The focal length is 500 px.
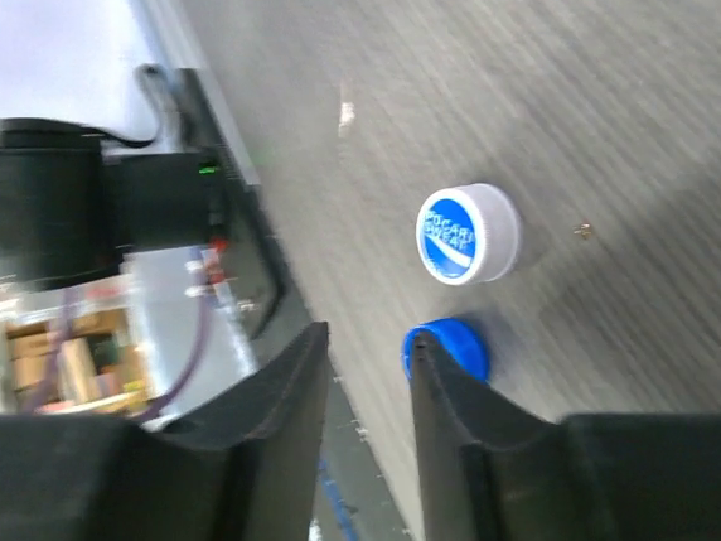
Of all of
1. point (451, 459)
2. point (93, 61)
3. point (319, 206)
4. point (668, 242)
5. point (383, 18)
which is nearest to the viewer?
point (451, 459)

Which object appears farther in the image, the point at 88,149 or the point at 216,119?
the point at 216,119

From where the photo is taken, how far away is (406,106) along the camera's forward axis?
6.97 inches

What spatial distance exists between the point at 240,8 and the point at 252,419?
0.924 feet

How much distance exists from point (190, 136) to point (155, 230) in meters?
0.10

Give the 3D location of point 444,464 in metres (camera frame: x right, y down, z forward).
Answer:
(0.012, 0.027, 0.068)

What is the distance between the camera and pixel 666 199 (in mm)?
106

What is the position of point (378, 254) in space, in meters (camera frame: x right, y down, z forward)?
(0.008, -0.007, 0.207)

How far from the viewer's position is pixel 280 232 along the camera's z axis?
292mm

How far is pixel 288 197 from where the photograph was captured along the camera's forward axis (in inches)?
10.86

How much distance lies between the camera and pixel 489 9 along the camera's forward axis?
0.455 feet

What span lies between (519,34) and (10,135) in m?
0.25

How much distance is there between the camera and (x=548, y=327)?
0.14 meters

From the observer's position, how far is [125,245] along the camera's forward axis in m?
0.29

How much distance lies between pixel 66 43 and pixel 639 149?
1.947ft

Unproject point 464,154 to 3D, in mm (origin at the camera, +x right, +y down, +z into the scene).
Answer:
(33, -37, 156)

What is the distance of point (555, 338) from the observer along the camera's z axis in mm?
137

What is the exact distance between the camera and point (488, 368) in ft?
0.52

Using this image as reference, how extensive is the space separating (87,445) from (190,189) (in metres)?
0.29

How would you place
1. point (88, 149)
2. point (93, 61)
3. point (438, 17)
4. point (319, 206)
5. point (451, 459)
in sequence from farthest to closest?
point (93, 61) > point (88, 149) > point (319, 206) > point (438, 17) > point (451, 459)

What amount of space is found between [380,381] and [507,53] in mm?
144

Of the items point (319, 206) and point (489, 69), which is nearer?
point (489, 69)

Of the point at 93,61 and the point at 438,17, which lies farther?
the point at 93,61
